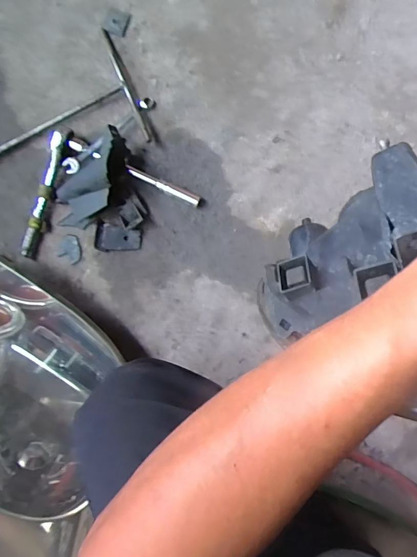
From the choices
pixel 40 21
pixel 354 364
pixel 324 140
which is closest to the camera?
pixel 354 364

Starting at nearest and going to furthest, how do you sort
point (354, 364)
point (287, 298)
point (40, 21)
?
point (354, 364) → point (287, 298) → point (40, 21)

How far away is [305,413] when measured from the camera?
0.180m

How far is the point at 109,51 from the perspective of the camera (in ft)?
1.966

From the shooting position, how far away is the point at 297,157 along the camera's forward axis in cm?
56.3

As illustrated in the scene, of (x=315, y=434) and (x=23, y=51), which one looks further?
(x=23, y=51)

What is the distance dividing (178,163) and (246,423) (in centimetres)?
46.3

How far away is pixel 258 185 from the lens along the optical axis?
56.9 centimetres

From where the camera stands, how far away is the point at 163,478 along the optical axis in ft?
0.637

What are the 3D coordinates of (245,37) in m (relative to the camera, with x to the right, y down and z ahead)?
(0.052, -0.336, 0.569)

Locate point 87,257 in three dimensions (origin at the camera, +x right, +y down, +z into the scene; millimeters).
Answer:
(-178, -31, 601)

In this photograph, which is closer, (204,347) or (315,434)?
(315,434)

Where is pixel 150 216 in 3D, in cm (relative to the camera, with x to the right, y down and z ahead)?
(-8.4, -9.0, 59.2)

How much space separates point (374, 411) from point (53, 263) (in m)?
0.527

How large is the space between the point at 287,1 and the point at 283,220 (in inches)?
11.79

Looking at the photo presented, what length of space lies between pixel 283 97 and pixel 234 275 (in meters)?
0.254

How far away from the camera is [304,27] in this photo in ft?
1.836

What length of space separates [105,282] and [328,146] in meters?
0.371

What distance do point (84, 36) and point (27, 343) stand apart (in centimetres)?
45.7

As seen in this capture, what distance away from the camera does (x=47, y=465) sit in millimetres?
488

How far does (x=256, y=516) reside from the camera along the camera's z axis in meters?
0.186

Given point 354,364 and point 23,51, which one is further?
point 23,51

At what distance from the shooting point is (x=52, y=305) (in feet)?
1.879
